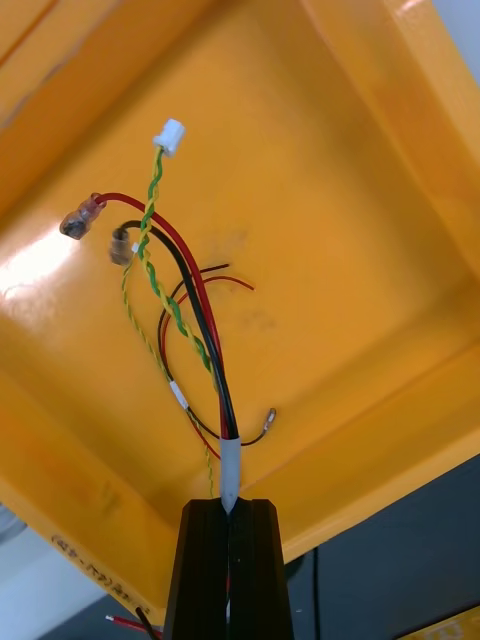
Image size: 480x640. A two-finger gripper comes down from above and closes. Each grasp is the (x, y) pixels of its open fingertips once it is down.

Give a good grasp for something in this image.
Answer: [[136, 182], [187, 200]]

